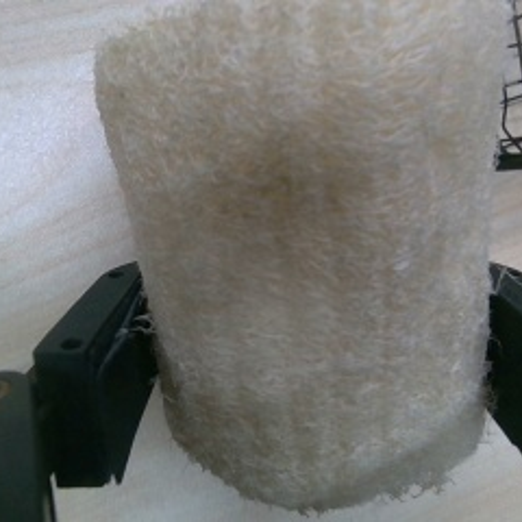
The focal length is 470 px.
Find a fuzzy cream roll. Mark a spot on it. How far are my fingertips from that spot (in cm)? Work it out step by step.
Where the fingertips would meet: at (303, 292), depth ~ 11.4 cm
Fuzzy cream roll: at (303, 238), depth ~ 5.1 cm
Forward = object depth - fingertip depth = 5.1 - 11.4 = -6.3 cm
Right of the fingertips ~ -0.5 cm
Down from the fingertips ~ -1.0 cm
Straight-line distance = sqrt(forward**2 + right**2 + down**2) = sqrt((-6.3)**2 + (-0.5)**2 + (-1.0)**2) = 6.4 cm
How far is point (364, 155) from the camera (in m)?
0.048
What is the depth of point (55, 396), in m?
0.067
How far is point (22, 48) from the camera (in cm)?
10.6
